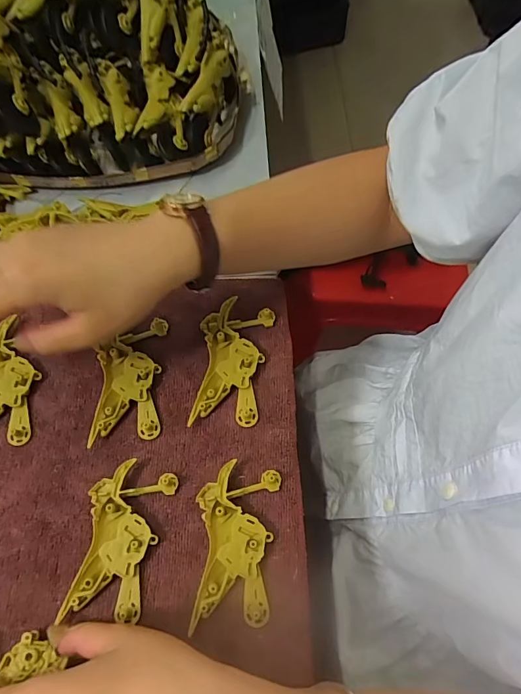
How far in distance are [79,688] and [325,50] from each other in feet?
6.84

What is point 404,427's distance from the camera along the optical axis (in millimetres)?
324

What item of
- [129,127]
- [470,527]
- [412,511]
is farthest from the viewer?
[129,127]

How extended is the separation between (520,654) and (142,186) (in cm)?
45.6

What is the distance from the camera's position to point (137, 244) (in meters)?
0.24

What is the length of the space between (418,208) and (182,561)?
0.28 m

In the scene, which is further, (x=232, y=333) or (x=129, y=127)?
(x=129, y=127)

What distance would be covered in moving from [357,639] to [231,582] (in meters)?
0.17

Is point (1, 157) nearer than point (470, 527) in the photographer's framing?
No

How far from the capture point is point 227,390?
0.31 m

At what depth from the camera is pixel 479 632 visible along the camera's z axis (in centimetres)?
23.9

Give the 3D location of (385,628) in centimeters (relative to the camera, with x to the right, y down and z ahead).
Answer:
(10.1, 22.9, 30.9)

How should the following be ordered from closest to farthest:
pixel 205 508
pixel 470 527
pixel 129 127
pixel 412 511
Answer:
pixel 470 527, pixel 205 508, pixel 412 511, pixel 129 127

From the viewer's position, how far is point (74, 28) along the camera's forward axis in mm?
400

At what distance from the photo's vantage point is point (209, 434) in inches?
11.75

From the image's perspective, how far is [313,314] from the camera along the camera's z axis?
72.8cm

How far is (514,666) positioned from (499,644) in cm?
1.5

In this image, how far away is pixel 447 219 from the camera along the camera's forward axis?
0.895 feet

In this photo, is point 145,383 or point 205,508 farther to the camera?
point 145,383

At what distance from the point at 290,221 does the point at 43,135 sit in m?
0.23

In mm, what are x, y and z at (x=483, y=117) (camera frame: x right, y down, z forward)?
(125, -125, 255)

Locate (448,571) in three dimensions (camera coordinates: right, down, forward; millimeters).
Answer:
(116, 140, 240)

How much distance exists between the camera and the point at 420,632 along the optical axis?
295 mm
